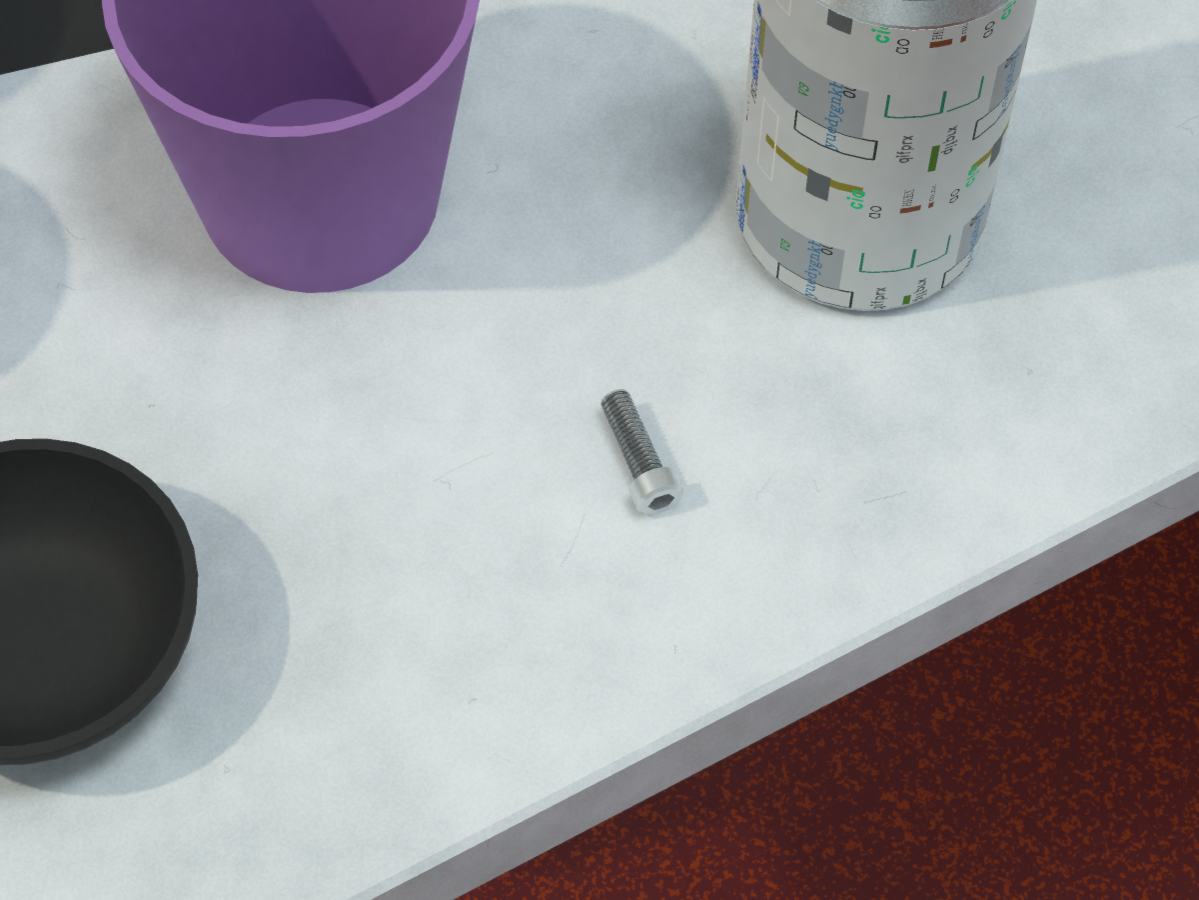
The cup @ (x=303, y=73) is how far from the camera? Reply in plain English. Measured from the camera, the cup @ (x=303, y=73) is 72.5 centimeters away.
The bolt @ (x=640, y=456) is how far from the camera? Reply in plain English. Measured from the camera, the bolt @ (x=640, y=456) is 67.1 centimeters away.
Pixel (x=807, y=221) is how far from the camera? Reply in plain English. Measured from the camera, pixel (x=807, y=221) is 67.4 centimeters away.
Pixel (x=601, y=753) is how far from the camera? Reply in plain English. Measured from the camera, pixel (x=601, y=753) is 64.0 centimeters away.
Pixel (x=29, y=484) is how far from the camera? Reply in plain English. Measured from the camera, pixel (x=29, y=484) is 65.7 centimeters away.
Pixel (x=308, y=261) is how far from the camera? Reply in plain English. Measured from the camera, pixel (x=308, y=261) is 68.8 centimeters away.
